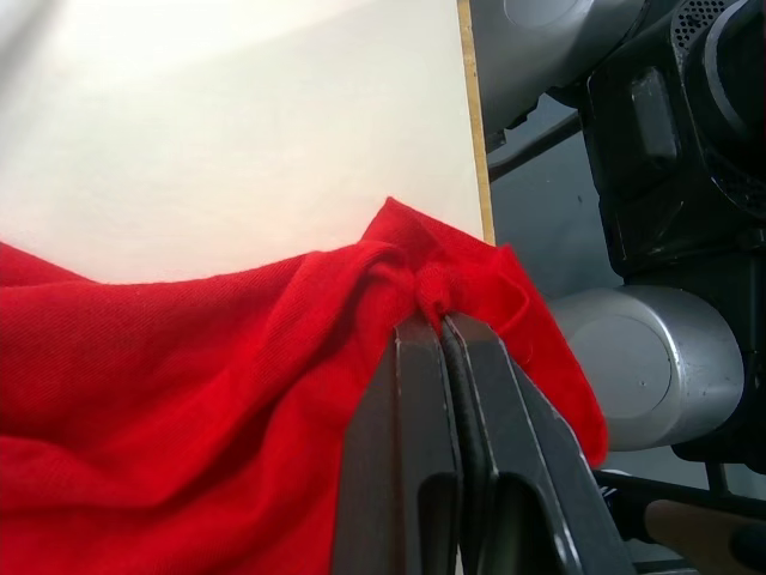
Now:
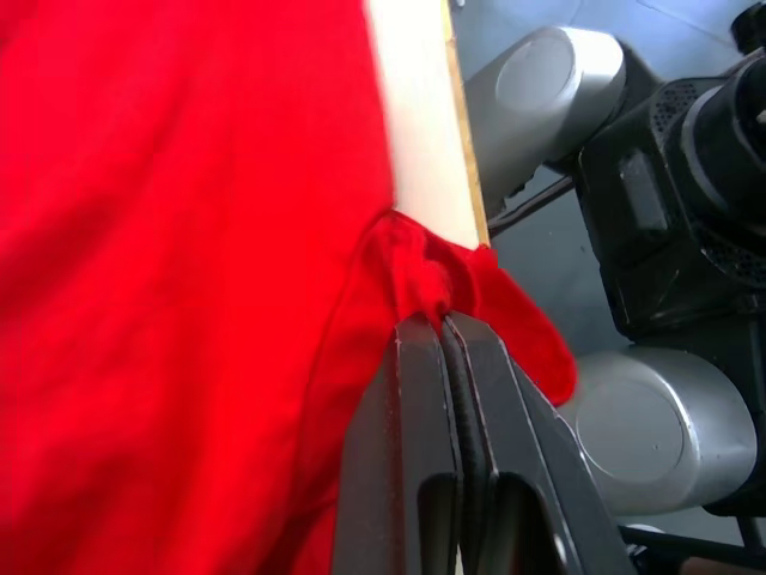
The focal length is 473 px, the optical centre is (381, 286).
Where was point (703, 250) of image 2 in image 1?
[713, 179]
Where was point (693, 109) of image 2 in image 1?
[719, 21]
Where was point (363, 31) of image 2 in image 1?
out of view
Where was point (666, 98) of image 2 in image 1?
[690, 10]
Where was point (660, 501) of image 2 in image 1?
[640, 436]
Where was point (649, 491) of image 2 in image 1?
[630, 426]
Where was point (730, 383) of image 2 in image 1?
[724, 323]
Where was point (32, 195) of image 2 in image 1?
out of view
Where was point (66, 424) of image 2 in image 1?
out of view
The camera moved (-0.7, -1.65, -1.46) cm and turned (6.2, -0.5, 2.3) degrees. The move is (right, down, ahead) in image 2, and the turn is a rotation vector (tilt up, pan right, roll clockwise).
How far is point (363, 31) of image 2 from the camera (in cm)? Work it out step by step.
Same point in image 1: out of view, so can't triangulate
Depth ≈ 16.1 cm
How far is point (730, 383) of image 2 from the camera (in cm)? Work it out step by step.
Same point in image 1: (724, 323)
Lens distortion: too large to triangulate
Depth ≈ 27.2 cm
